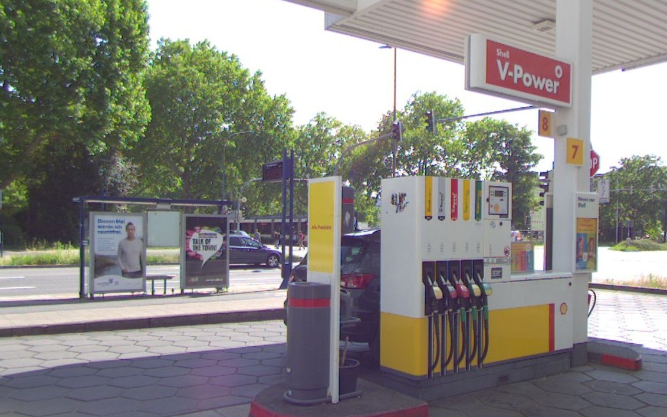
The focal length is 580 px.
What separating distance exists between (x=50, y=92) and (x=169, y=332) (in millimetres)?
31058

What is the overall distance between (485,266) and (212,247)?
10.6 metres

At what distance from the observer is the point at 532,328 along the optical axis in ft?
19.8

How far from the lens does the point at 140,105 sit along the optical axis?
43.4 metres

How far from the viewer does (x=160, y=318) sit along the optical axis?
30.8ft

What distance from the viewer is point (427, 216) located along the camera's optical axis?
5.16m

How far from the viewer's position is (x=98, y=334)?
823 centimetres

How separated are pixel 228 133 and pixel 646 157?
5827cm

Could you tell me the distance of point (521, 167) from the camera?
6968 centimetres

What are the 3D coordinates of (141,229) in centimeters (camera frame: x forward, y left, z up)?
(1404, 472, -49)

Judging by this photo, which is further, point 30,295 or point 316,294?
point 30,295

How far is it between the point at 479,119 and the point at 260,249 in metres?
51.3

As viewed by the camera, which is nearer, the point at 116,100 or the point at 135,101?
the point at 116,100

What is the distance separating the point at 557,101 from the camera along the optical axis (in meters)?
6.63

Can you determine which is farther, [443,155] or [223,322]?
[443,155]

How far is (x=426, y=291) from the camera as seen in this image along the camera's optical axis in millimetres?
5046

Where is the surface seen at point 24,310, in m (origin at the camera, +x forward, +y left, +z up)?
(10.58, 5.78, -1.83)

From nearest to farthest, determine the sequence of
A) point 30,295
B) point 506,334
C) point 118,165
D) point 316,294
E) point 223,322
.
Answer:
point 316,294, point 506,334, point 223,322, point 30,295, point 118,165

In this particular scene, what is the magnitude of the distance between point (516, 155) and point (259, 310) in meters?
63.7

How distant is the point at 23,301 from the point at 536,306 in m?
10.5

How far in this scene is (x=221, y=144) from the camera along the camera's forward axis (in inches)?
2124

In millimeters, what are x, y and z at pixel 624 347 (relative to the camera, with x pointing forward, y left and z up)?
(6854, -3390, -1570)

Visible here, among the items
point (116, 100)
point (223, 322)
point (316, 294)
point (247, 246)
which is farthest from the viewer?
point (116, 100)
